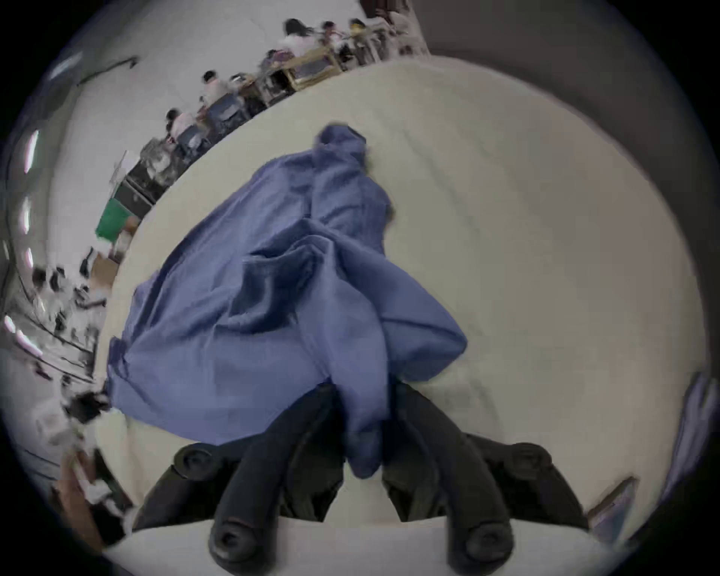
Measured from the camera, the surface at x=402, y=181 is 0.189 meters away.
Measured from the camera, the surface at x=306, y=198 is 0.213 meters away.
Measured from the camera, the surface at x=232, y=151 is 0.492 meters away.
